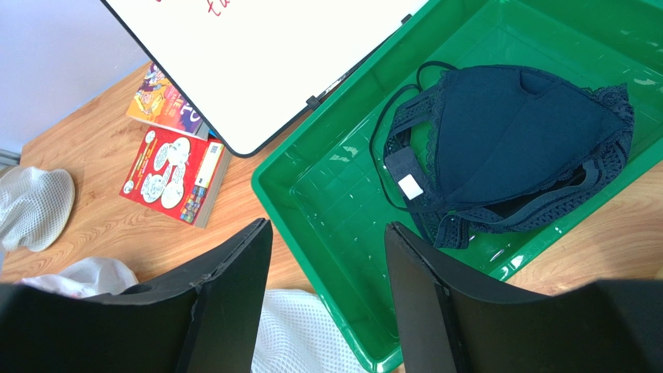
Camera-to-green tray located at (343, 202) range? Tell me briefly. Estimated at 39.3 centimetres.
Lateral offset, tool tip to the bra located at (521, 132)? Tell me briefly. Should be 16.6 centimetres to the right.
How far do I shift left or right to line up with the green tray? Tell me briefly. For the green tray: 1.9 centimetres to the right.
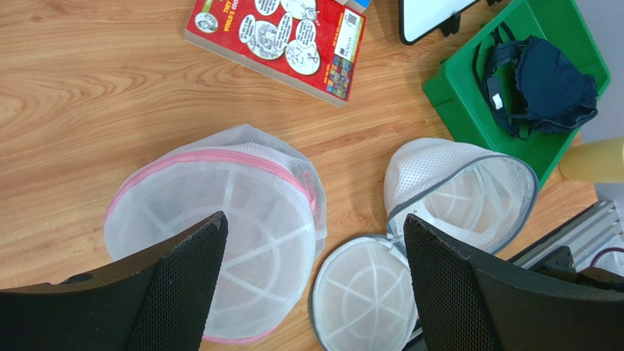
Camera-to-laundry bag located at (469, 186) range? Tell me briefly. Estimated at 38.5 centimetres.
Lateral offset, tool tip to the red book located at (282, 32)? Tell me briefly. Should be 4.2 centimetres to the left.
How far do I shift left or right to line up with the laundry bag located at (469, 186)? Reply in plain English. For the laundry bag located at (469, 186): 18.6 centimetres to the right.
